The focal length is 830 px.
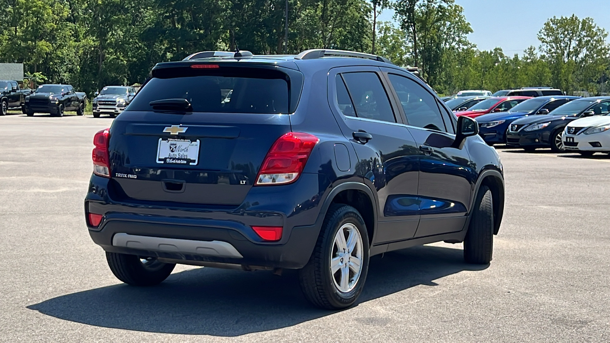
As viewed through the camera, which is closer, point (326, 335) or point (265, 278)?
point (326, 335)

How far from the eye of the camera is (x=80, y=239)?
27.3 ft

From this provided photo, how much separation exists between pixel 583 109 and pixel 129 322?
21.4 metres

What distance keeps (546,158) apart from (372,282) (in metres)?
16.3

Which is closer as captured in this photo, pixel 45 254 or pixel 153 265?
pixel 153 265

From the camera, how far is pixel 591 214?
1099 centimetres

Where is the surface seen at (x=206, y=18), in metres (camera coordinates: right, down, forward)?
(-9.46, -14.60, 79.81)

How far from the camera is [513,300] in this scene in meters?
5.96

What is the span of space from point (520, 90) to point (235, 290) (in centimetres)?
3683

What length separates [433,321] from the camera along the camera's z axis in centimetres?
530

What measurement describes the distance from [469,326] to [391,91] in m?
2.06

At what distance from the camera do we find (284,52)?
7188cm

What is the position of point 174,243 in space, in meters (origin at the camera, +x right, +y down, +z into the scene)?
(-0.81, 0.45, 5.19)

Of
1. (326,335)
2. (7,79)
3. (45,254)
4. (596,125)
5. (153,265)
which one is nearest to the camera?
(326,335)

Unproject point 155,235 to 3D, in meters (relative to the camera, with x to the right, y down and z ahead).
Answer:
(-0.94, 0.40, 5.25)

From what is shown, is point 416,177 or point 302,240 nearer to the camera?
point 302,240

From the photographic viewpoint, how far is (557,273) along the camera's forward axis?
7.02m

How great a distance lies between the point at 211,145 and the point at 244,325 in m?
1.14

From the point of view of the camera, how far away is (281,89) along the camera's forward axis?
5445 millimetres

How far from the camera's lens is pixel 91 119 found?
44.0 metres

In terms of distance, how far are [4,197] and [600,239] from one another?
783 cm

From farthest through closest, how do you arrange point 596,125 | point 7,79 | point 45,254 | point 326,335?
point 7,79 > point 596,125 > point 45,254 > point 326,335

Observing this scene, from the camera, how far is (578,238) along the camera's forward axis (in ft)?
29.2
